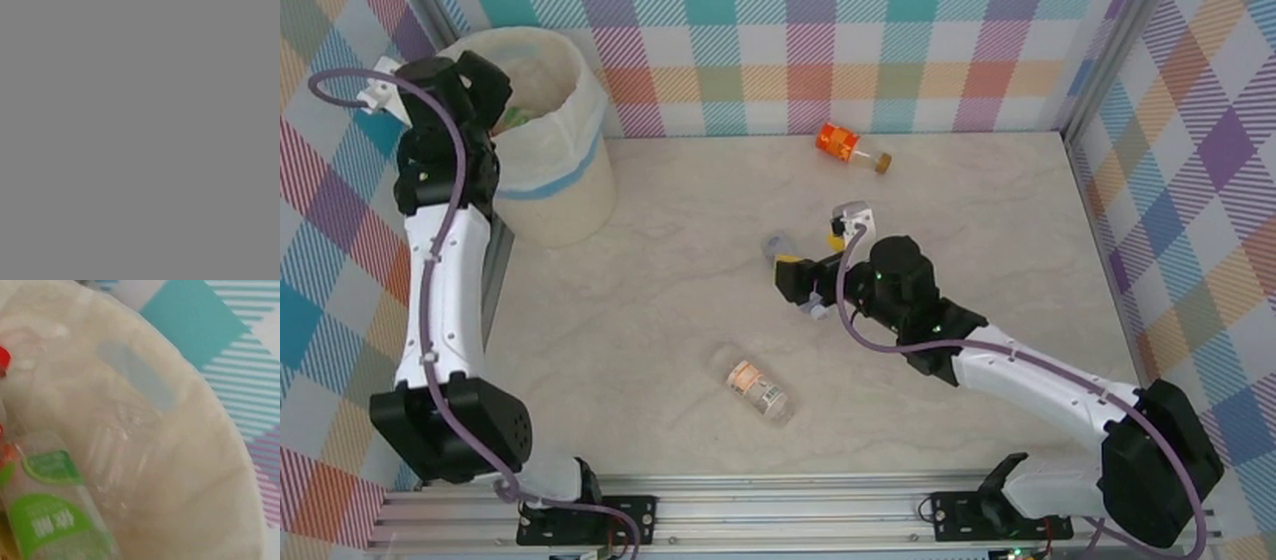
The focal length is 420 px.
Query: Relative to the camera, is the green-labelled bottle at (51, 530) nearer than the spot at pixel (112, 471)?
Result: yes
Query: Check: the spot at pixel (154, 360) nearer than 900 millimeters to camera?
Result: yes
Query: which one is more distant the spot at pixel (24, 510) or the spot at pixel (175, 311)
Result: the spot at pixel (175, 311)
